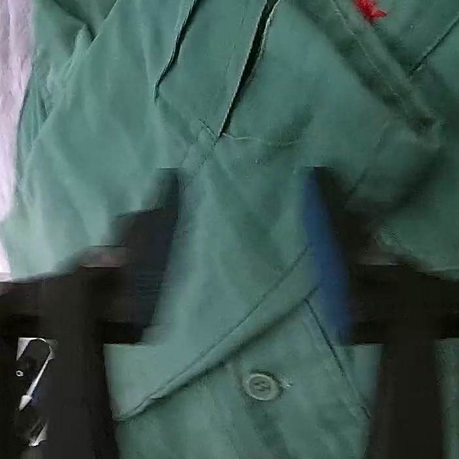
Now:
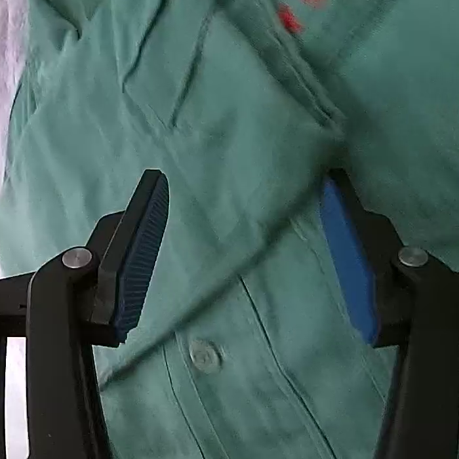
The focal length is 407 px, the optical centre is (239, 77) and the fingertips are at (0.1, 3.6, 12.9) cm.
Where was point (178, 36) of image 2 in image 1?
[227, 28]
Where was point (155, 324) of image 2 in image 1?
[201, 354]
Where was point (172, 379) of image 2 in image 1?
[220, 407]
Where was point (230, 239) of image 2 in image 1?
[298, 264]
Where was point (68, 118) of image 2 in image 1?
[86, 126]
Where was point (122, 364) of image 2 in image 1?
[162, 393]
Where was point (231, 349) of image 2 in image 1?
[293, 377]
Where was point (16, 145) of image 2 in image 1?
[27, 158]
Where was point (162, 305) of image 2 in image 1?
[207, 330]
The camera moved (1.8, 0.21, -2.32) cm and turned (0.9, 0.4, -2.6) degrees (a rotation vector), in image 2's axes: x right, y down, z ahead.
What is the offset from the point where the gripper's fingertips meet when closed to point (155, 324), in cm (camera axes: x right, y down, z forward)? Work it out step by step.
In image 1: (201, 354)
Lens distortion: too large to triangulate
Depth by eye ≈ 17.7 cm
Right of the camera ≈ -4.3 cm
Down from the camera ≈ 12.7 cm
Offset = (right, down, depth) − fingertips = (-4.3, 12.7, 17.7) − (0.1, 3.6, 12.9) = (-4.4, 9.1, 4.8) cm
Between the fingers? no
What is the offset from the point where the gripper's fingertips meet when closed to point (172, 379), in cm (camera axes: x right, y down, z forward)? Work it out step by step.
In image 1: (220, 407)
Lens distortion: too large to triangulate
Depth by eye ≈ 16.7 cm
Right of the camera ≈ -3.5 cm
Down from the camera ≈ 15.8 cm
Offset = (right, down, depth) − fingertips = (-3.5, 15.8, 16.7) − (0.1, 3.6, 12.9) = (-3.6, 12.2, 3.8) cm
Between the fingers? no
